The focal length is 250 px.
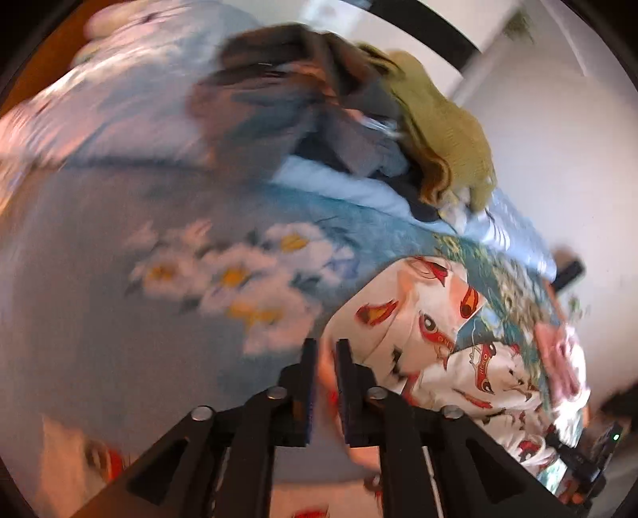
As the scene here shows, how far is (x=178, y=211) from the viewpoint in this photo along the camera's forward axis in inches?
8.15

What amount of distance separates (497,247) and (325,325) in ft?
1.714

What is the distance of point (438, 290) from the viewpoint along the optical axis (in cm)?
27.7

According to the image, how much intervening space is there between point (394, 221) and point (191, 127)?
30.7 centimetres

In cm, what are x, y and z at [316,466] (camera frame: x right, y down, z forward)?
(-0.5, 13.1, 13.7)

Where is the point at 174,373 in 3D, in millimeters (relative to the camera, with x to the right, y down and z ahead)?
(-101, 63, 135)

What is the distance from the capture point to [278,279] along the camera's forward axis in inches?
8.39

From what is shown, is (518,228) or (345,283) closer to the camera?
(345,283)

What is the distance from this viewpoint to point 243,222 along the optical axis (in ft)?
0.765

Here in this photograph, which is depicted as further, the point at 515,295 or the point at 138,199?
the point at 515,295

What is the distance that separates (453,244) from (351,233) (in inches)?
9.38

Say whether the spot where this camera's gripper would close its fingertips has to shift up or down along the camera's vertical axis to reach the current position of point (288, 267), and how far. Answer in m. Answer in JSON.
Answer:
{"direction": "up", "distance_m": 0.046}

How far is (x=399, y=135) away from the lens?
0.853ft

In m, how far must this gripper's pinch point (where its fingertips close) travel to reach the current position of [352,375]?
0.040

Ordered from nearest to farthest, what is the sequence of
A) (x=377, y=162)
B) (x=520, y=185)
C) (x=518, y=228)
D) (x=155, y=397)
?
(x=155, y=397)
(x=377, y=162)
(x=518, y=228)
(x=520, y=185)

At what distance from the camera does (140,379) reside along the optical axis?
0.396 ft

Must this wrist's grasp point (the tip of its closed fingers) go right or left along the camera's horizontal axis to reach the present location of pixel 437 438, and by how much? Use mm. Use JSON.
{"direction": "right", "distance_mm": 36}

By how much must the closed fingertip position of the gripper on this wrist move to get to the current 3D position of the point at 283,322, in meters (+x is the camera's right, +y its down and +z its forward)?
(-0.032, -0.001, 0.063)

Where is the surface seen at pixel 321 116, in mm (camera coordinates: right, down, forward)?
(-1, -193, 242)

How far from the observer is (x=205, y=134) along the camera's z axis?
0.191 meters

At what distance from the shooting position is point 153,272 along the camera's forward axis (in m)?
0.166

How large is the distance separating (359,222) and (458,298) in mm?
165

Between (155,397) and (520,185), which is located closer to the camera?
(155,397)

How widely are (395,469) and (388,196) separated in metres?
0.336

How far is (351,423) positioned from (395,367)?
0.151m

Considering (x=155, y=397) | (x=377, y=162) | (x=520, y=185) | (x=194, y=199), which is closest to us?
(x=155, y=397)

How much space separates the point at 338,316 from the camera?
0.703 feet
